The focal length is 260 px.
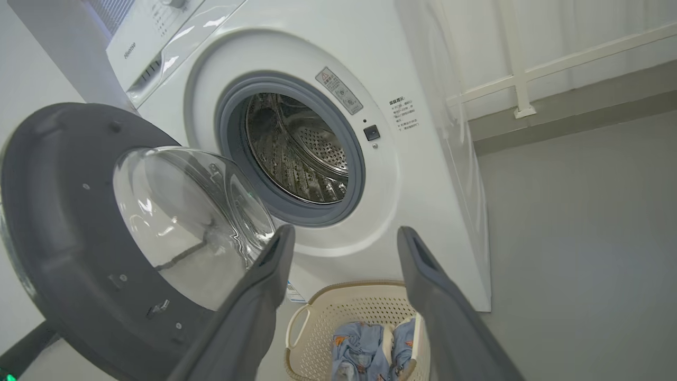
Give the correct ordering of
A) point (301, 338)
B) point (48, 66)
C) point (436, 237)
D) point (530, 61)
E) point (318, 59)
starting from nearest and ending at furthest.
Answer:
1. point (318, 59)
2. point (436, 237)
3. point (301, 338)
4. point (530, 61)
5. point (48, 66)

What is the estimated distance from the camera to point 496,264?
24.66 inches

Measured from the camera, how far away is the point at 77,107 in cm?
29.0

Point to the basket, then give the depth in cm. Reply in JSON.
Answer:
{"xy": [348, 307], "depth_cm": 63.5}

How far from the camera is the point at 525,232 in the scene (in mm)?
668

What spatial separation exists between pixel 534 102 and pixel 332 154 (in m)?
0.908

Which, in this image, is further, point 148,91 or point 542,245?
point 542,245

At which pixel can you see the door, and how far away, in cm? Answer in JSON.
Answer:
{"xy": [58, 211], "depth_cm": 21.3}

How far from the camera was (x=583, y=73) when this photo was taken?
942 millimetres

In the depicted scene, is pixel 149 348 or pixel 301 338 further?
pixel 301 338

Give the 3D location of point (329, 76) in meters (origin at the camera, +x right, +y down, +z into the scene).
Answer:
(-0.010, -0.168, 0.378)

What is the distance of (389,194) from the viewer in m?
0.461

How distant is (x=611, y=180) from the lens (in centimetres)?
66.7

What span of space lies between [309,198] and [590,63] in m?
1.152

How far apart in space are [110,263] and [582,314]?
707 mm

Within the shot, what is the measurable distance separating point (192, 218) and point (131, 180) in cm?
7.9

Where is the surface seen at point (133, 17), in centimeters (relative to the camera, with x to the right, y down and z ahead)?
(-35.2, -30.3, 43.0)

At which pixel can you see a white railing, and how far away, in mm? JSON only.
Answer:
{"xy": [518, 79], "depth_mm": 925}

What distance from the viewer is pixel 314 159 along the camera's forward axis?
0.822 meters

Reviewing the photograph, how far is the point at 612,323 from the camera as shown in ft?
1.379
